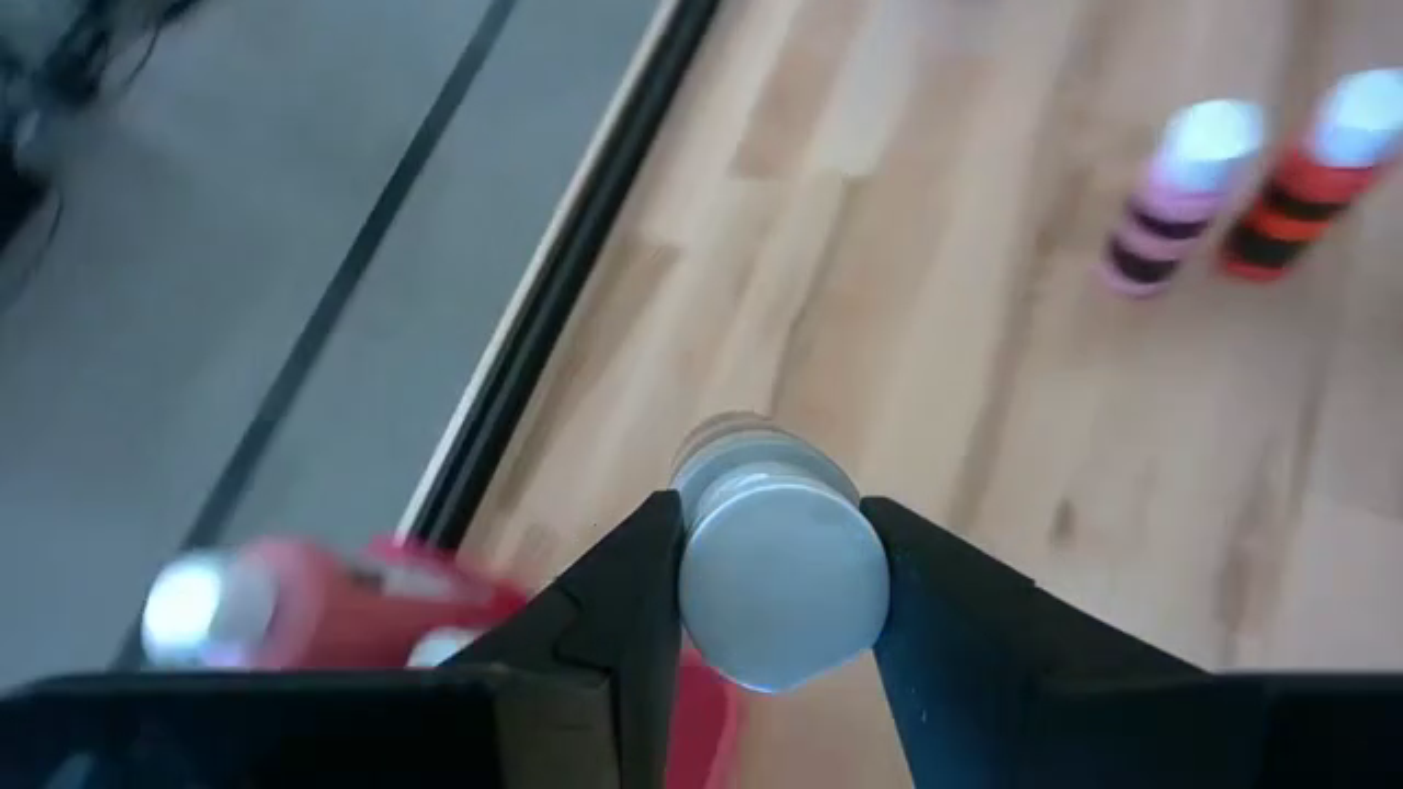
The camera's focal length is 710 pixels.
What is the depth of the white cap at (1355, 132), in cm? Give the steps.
Physical size: about 3.2 cm
Endpoints: (1355, 73), (1355, 167)
Size in the image = 167 - 73 = 94 px
Depth = focal length * physical size / size in the image = 710 * 3.2 / 94 = 24.2 cm
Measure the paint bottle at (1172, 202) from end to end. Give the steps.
Physical size: about 9.7 cm
Endpoints: (1117, 291), (1235, 101)
Size in the image = sqrt((1235 - 1117)^2 + (291 - 101)^2) = 224 px
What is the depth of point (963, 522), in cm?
32.3
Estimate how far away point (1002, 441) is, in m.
0.33
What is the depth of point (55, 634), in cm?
147.2
